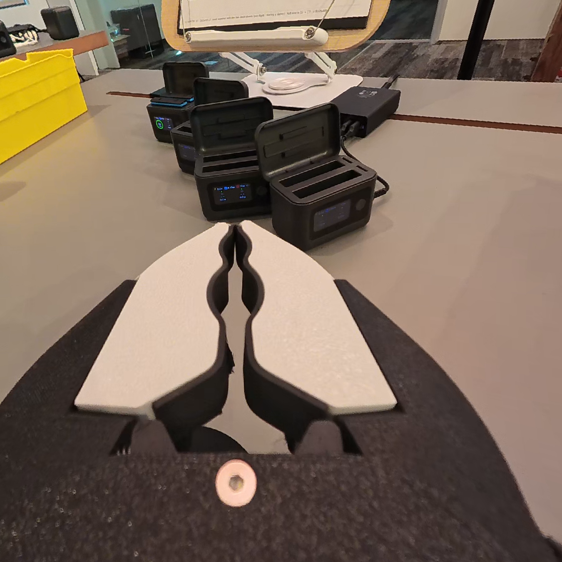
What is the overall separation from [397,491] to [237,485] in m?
0.023

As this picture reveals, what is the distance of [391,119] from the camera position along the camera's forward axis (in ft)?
1.459

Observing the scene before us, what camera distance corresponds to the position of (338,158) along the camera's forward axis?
0.279 meters

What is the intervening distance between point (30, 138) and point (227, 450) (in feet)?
1.858

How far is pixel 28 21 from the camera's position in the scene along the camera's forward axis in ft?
9.684

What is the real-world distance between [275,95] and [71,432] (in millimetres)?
592

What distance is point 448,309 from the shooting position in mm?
233

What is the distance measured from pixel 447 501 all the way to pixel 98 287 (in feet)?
0.866

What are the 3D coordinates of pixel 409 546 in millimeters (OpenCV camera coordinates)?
(16, 34, 50)

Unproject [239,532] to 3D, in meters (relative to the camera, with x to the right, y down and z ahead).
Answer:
(-0.006, 0.033, 0.048)

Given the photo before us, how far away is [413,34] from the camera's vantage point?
3499 mm

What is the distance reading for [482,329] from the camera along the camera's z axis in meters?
0.223

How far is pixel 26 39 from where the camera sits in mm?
664

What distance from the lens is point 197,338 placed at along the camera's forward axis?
0.077 m

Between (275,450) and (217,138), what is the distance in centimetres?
26.1

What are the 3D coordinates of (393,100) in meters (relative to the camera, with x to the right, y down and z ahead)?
(0.142, -0.238, 0.439)

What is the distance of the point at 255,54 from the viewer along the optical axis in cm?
356.1
